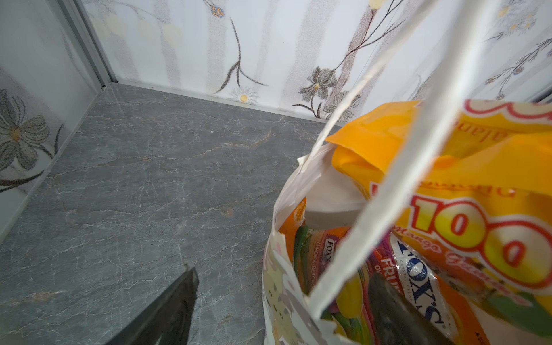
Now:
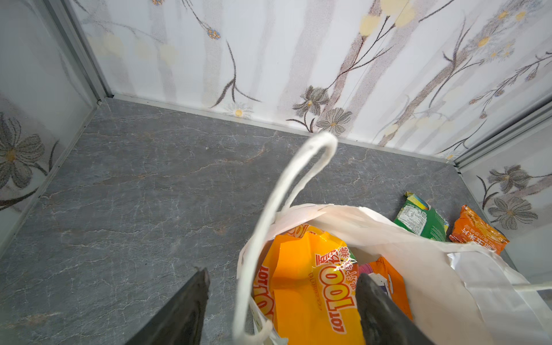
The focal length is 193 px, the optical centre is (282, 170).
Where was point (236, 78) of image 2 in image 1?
[241, 59]
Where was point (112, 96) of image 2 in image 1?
[116, 81]
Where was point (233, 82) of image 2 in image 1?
[238, 64]
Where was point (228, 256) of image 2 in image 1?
[235, 238]
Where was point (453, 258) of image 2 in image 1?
moved
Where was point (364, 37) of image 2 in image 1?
[374, 10]
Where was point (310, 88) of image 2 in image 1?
[318, 69]
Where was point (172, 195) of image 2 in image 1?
[178, 177]
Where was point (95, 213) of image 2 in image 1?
[99, 193]
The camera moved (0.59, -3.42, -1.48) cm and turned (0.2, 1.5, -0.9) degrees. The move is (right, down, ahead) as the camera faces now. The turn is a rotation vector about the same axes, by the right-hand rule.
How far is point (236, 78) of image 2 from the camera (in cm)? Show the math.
In image 1: (241, 59)
Lens distortion: small, but non-square pixels can throw off triangulation
Estimated depth ~ 46.3 cm
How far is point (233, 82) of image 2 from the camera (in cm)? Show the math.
In image 1: (238, 64)
Lens distortion: small, but non-square pixels can throw off triangulation
Estimated depth ~ 47.1 cm
